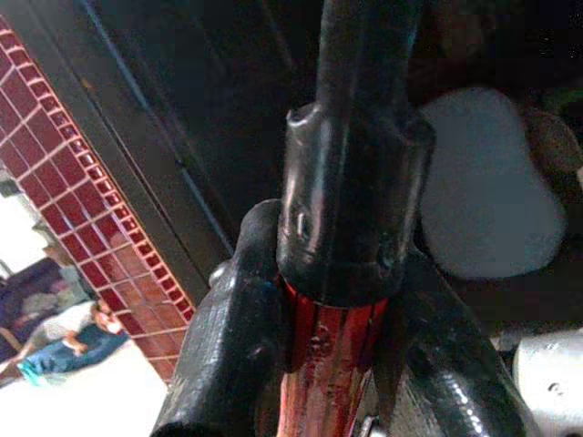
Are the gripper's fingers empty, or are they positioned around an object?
Positioned around an object
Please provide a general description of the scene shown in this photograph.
A long object with a black upper section and a shiny red lower section runs through the middle of the view, flanked by dark gripper fingers. Behind it are a dark area and a rounded, pale grey shape on the right. A bright area with various items, including some blue fabric, is visible at the lower left.
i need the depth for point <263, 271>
The z-distance from the camera to point <263, 271> is 0.066 m.
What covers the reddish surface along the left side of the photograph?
Dark red tiles with pale lines between them
